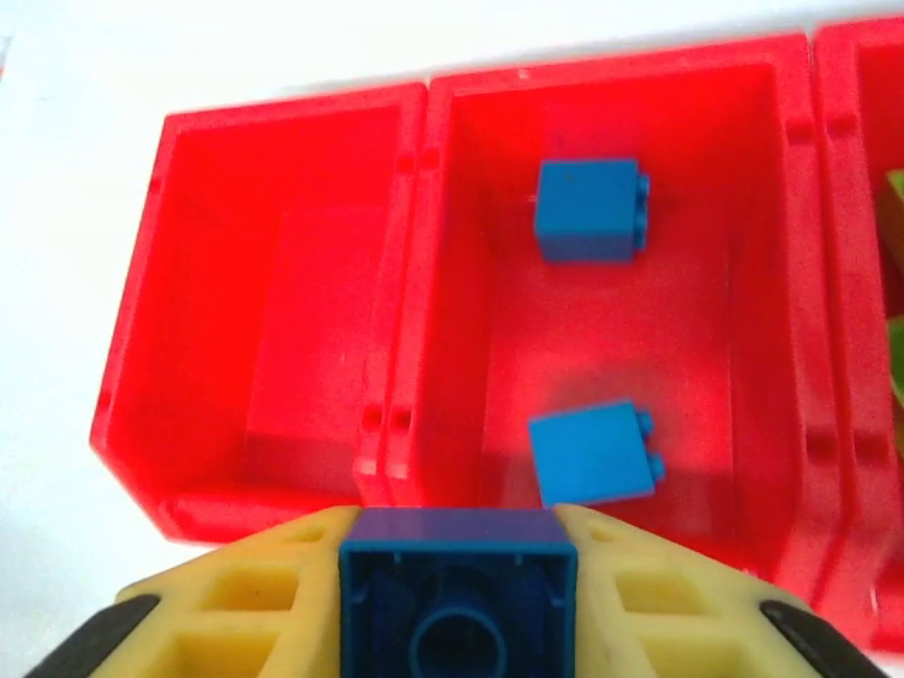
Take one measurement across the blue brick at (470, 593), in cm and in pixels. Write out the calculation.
True span: about 2.8 cm
Edges: (341, 593), (575, 593)
Apparent span = 575 - 341 = 234 px
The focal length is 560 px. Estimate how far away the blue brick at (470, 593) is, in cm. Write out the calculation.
Distance from the camera = focal length * true span / apparent span = 560 * 2.8 / 234 = 6.7 cm
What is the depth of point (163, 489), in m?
0.227
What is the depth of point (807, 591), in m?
0.154
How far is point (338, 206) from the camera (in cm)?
28.9
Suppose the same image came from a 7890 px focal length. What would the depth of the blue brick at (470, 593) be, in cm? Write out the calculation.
Distance from the camera = focal length * true span / apparent span = 7890 * 2.8 / 234 = 94.4 cm
